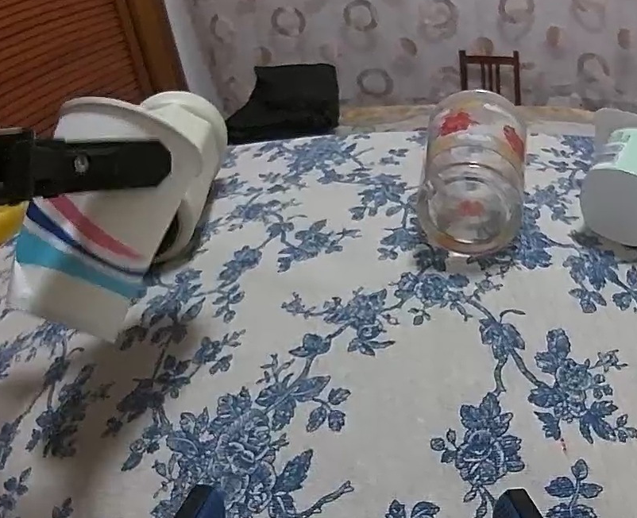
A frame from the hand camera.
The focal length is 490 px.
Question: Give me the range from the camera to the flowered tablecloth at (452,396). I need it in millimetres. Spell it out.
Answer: one hundred sixty-nine millimetres

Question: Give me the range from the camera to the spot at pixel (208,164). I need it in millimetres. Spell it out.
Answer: three hundred forty-three millimetres

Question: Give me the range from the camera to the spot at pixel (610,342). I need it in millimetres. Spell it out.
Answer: one hundred seventy-three millimetres

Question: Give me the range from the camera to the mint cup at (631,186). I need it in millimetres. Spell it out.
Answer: two hundred eight millimetres

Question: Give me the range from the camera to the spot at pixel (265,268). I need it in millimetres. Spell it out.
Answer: two hundred seventy millimetres

